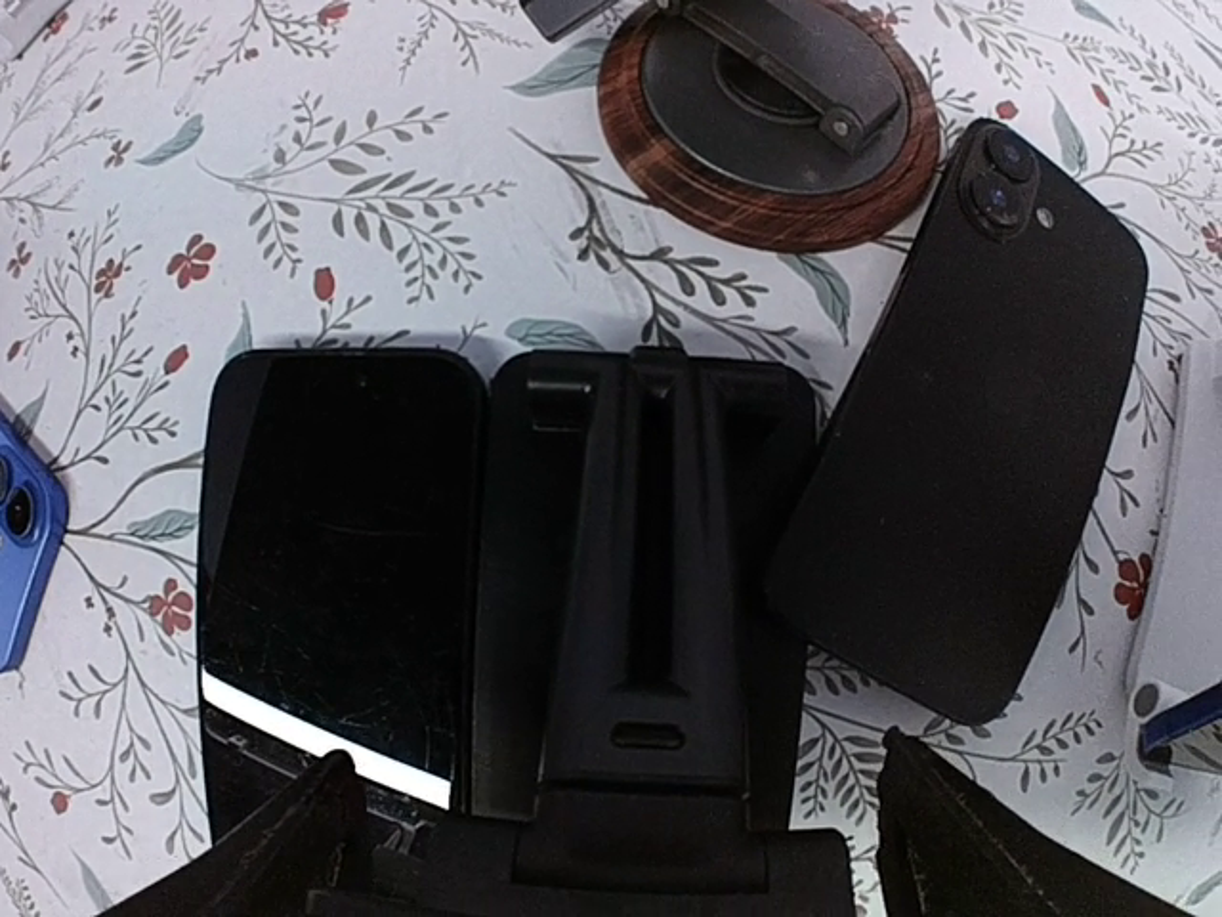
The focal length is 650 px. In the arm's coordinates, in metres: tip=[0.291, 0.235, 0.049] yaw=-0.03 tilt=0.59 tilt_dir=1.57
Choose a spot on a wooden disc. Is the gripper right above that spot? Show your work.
Wooden disc: pixel (757, 218)
Where the gripper would land: (622, 787)
Gap right in the image ≈ 0.034 m
Gap up in the image ≈ 0.112 m
Image right, in the arm's axes = (cos(yaw), sin(yaw)) = (cos(-0.03), sin(-0.03)) = (1.000, -0.030)
Image up, in the arm's axes = (-sin(yaw), cos(yaw)) = (0.030, 1.000)
Move = gap right · image right + gap up · image up = 0.034 · (1.000, -0.030) + 0.112 · (0.030, 1.000) = (0.037, 0.111) m
New position = tip + move = (0.291, 0.235) + (0.037, 0.111) = (0.328, 0.346) m
Distance to move = √(0.037² + 0.111²) = 0.117 m
Lined up (within 0.02 m)? 0.117 ≥ 0.02, so no
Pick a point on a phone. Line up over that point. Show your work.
Phone: pixel (923, 562)
Where the gripper would land: (622, 787)
Gap right in the image ≈ 0.064 m
Gap up in the image ≈ 0.032 m
Image right, in the arm's axes = (cos(yaw), sin(yaw)) = (cos(-0.03), sin(-0.03)) = (1.000, -0.030)
Image up, in the arm's axes = (-sin(yaw), cos(yaw)) = (0.030, 1.000)
Move = gap right · image right + gap up · image up = 0.064 · (1.000, -0.030) + 0.032 · (0.030, 1.000) = (0.065, 0.030) m
New position = tip + move = (0.291, 0.235) + (0.065, 0.030) = (0.356, 0.265) m
Distance to move = √(0.065² + 0.030²) = 0.072 m
Lined up to begin with (within 0.02 m)? 0.072 ≥ 0.02, so no
